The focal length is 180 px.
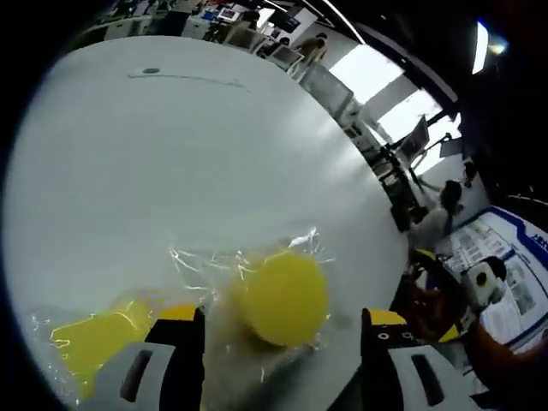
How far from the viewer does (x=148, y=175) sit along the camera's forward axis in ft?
0.423

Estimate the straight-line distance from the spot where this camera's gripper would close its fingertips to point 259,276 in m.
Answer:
0.021

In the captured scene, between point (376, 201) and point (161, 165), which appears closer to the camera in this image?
point (161, 165)

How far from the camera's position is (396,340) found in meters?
0.061

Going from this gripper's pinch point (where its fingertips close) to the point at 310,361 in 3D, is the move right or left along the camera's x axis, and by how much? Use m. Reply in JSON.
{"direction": "right", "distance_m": 0.030}

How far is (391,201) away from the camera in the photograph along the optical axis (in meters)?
0.597

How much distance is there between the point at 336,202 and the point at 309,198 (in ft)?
0.242

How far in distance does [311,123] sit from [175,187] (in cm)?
41.4

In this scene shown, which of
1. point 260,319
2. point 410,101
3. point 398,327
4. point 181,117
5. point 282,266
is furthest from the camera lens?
point 410,101

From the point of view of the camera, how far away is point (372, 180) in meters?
0.544

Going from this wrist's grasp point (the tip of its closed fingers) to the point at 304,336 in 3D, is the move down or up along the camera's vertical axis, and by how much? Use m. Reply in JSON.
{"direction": "down", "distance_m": 0.036}

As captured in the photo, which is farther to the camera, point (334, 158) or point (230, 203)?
point (334, 158)

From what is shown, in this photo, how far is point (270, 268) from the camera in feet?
0.401

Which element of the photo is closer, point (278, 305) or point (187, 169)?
point (278, 305)

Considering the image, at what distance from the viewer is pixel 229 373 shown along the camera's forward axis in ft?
0.326

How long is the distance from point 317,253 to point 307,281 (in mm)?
88

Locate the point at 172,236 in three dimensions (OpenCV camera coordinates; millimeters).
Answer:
(-88, 12, 125)

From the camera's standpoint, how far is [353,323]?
7.98 inches

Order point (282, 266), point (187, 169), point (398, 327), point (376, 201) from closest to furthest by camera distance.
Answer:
point (398, 327) < point (282, 266) < point (187, 169) < point (376, 201)

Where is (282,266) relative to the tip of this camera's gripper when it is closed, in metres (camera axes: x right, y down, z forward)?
(0.003, -0.018, 0.003)

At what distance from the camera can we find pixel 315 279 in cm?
13.9

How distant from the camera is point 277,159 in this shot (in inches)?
10.10

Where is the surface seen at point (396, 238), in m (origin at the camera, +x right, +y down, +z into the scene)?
(0.330, 0.049, 0.456)

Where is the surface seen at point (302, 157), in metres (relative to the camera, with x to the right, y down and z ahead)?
(0.035, -0.115, 0.307)

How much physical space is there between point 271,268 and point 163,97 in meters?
0.275

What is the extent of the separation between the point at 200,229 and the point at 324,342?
0.173 metres

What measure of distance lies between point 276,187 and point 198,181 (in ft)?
0.330
